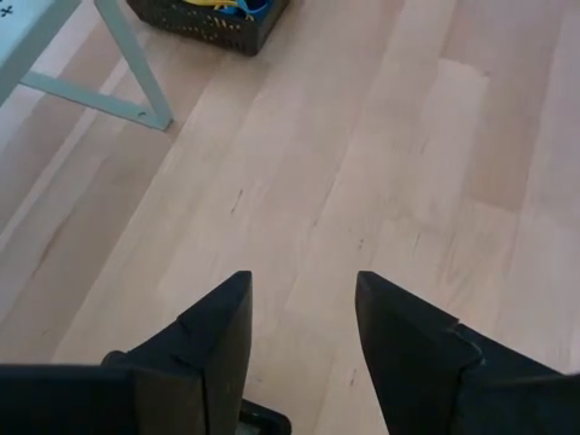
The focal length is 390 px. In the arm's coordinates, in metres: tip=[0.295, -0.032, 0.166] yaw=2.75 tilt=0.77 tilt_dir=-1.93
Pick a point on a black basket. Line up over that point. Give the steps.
Black basket: at (237, 40)
Going straight down, the gripper lands at: (289, 352)
Gap right in the picture ~ -0.042 m
Gap up in the picture ~ 0.264 m
Picture right, in the arm's axes = (cos(yaw), sin(yaw)) = (cos(2.75), sin(2.75)) = (-0.924, 0.382)
Picture up, in the arm's axes = (-sin(yaw), cos(yaw)) = (-0.382, -0.924)
Move = gap right * picture right + gap up * picture up = -0.042 * (-0.924, 0.382) + 0.264 * (-0.382, -0.924) = (-0.062, -0.260) m
Target = tip + move = (0.295, -0.032) + (-0.062, -0.260) = (0.233, -0.292) m
Length of the move = sqrt((-0.062)**2 + (-0.260)**2) = 0.267 m
Lined up before the move (within 0.02 m)? 0.267 >= 0.02, so no
